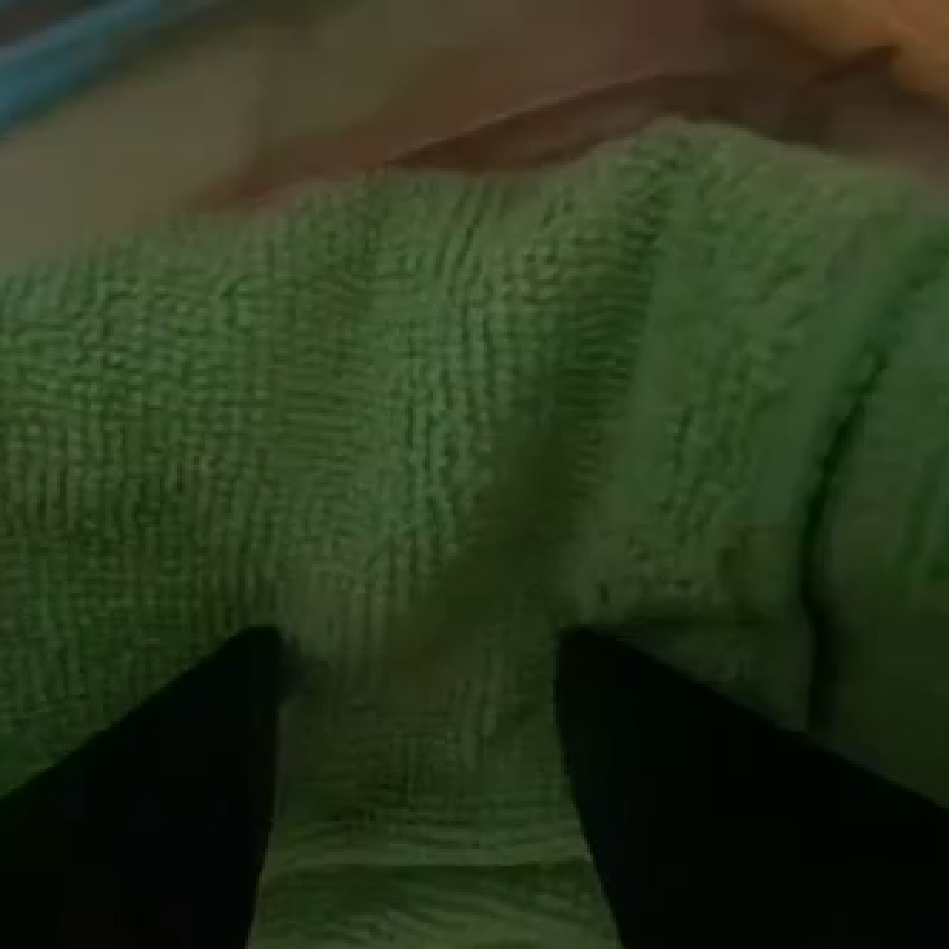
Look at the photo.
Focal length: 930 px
From the tips of the fingers, how far is it to the green towel @ x=679, y=394? No need to be exact.
=> 0.04 meters.
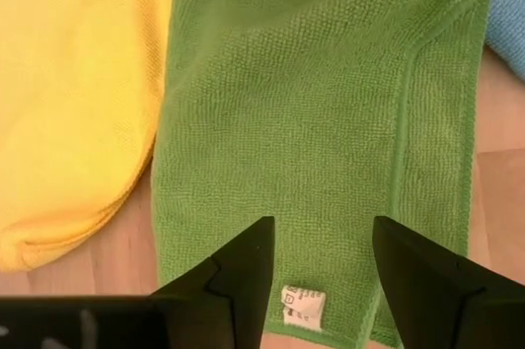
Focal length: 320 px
From the tips of the fingers, how far is it to the green towel @ x=317, y=125? No need to be exact.
=> 0.07 meters.
